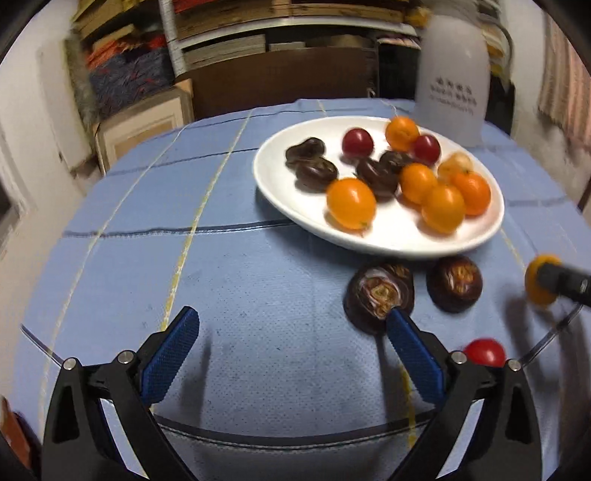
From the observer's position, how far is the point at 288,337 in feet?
0.426

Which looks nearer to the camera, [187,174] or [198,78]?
[187,174]

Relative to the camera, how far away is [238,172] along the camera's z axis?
270 millimetres

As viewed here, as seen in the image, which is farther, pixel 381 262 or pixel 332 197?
pixel 332 197

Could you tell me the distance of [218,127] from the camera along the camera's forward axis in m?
0.412

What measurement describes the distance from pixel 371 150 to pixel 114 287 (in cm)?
29.6

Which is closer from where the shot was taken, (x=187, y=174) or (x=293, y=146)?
(x=293, y=146)

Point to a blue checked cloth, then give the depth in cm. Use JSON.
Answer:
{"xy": [239, 268], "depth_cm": 16.9}

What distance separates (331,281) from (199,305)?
9.4 centimetres

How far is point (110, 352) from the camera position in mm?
120

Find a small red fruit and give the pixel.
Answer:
(484, 352)

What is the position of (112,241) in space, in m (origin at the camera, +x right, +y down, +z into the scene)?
(-0.213, 0.000, 0.207)

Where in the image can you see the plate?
(389, 238)

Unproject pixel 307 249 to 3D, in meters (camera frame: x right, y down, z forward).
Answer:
(0.009, 0.007, 0.175)

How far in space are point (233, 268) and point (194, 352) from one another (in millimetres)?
70

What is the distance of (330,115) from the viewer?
0.398 meters

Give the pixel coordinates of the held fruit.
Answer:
[532,285]

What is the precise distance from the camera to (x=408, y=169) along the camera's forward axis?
0.572 ft

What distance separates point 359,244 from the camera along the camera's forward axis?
12.8cm

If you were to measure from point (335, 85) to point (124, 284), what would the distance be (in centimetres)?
110.4

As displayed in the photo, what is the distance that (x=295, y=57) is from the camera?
79.1 centimetres
